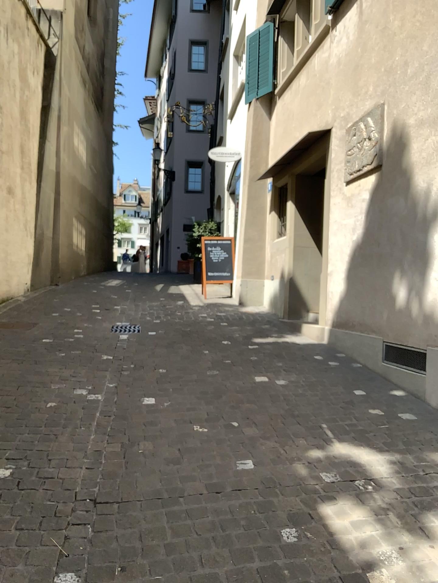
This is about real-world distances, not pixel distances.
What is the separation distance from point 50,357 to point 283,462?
270 cm

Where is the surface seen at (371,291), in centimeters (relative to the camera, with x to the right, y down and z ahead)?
(145, 2, 468)

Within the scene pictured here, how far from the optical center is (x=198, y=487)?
7.99 feet

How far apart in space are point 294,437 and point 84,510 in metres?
1.37

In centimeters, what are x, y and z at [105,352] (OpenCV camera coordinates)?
(-115, 63, 487)

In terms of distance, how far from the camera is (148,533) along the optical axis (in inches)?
81.4

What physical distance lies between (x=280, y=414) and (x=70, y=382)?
5.57ft

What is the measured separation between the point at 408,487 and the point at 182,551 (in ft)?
4.06

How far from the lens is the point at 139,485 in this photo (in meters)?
2.45

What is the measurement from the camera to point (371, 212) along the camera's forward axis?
185 inches

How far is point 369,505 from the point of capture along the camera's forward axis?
91.1 inches

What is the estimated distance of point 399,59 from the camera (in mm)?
4285

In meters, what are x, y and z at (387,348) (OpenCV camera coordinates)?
(1.50, 0.53, 4.38)

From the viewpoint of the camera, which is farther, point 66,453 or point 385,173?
point 385,173

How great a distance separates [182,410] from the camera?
3480 millimetres

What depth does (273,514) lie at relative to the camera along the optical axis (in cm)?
221

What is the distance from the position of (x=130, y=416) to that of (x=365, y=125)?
139 inches

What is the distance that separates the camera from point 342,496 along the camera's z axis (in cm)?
239

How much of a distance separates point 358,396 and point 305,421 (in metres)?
0.70
